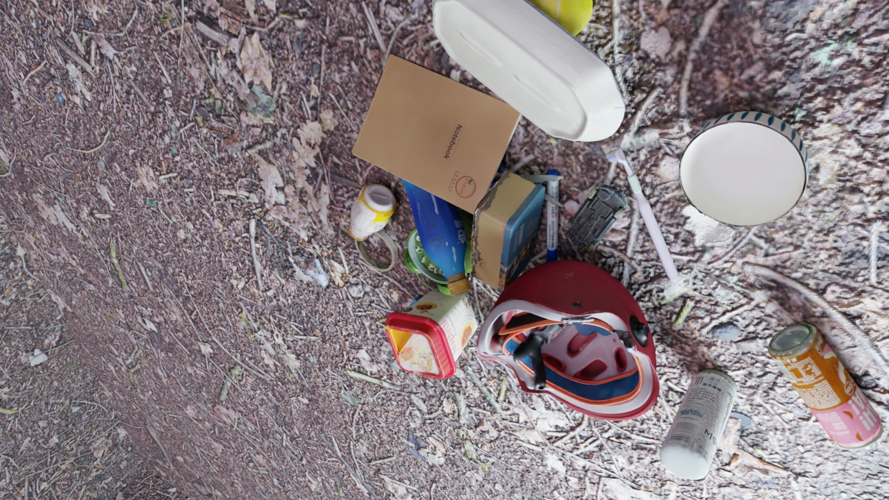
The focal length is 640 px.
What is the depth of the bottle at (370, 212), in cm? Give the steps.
Edges: (385, 186), (355, 239)
Physical size ≈ 9.9 cm
Apparent size = √((385 - 355)² + (239 - 186)²) = 61 px
Distance from the camera = focal length · physical size / apparent size = 640 · 9.9 / 61 = 103.9 cm
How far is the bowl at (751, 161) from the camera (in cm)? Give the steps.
Edges: (679, 168), (807, 168)
Physical size ≈ 12.9 cm
Apparent size = 807 - 679 = 128 px
Distance from the camera = focal length · physical size / apparent size = 640 · 12.9 / 128 = 64.5 cm
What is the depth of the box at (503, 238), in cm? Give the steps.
Edges: (517, 174), (492, 288)
Physical size ≈ 15.3 cm
Apparent size = √((517 - 492)² + (288 - 174)²) = 117 px
Distance from the camera = focal length · physical size / apparent size = 640 · 15.3 / 117 = 83.7 cm
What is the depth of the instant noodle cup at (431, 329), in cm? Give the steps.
Edges: (385, 327), (477, 327)
Physical size ≈ 15.1 cm
Apparent size = 477 - 385 = 92 px
Distance from the camera = focal length · physical size / apparent size = 640 · 15.1 / 92 = 105.0 cm
